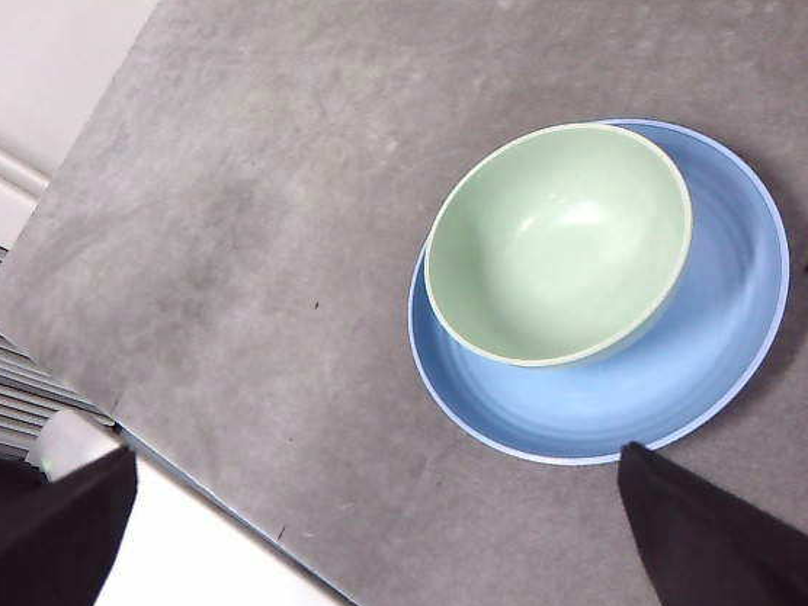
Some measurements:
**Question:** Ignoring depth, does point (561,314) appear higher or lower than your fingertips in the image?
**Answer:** higher

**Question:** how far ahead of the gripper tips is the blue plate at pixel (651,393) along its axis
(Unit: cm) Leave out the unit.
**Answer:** 18.7

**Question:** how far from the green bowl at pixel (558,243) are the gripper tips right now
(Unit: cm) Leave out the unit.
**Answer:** 29.3

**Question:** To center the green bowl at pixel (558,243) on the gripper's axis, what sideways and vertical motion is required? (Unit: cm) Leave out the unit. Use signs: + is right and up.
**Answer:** (10.7, -3.3)

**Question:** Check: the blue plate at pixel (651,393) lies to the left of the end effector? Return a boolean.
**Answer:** false

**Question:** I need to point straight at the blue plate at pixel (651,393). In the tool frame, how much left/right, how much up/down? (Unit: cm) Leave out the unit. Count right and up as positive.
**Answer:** (13.7, -8.7)

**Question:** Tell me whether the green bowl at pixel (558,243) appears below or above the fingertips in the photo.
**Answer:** above

